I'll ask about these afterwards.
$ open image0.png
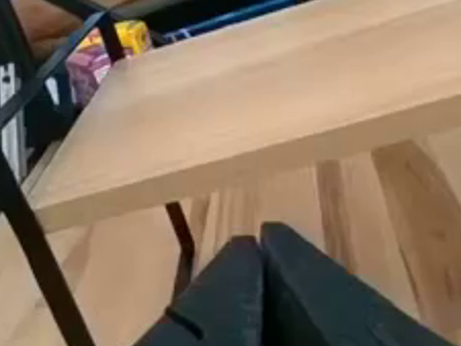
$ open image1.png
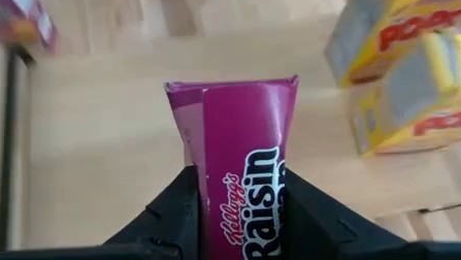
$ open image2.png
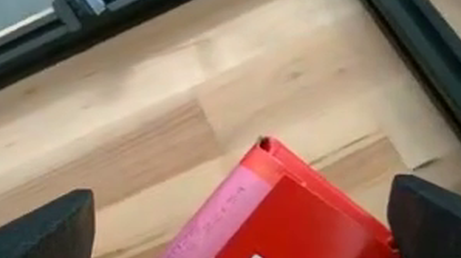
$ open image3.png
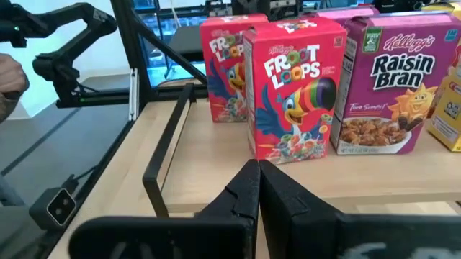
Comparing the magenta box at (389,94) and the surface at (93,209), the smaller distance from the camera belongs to the magenta box at (389,94).
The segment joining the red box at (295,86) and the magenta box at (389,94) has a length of 3 in.
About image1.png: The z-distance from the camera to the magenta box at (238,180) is 3 in.
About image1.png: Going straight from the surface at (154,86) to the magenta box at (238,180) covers 9 in.
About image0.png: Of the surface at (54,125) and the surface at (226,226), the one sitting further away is the surface at (54,125).
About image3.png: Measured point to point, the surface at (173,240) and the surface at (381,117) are 9 in apart.
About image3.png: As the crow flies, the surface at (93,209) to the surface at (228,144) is 11 in.
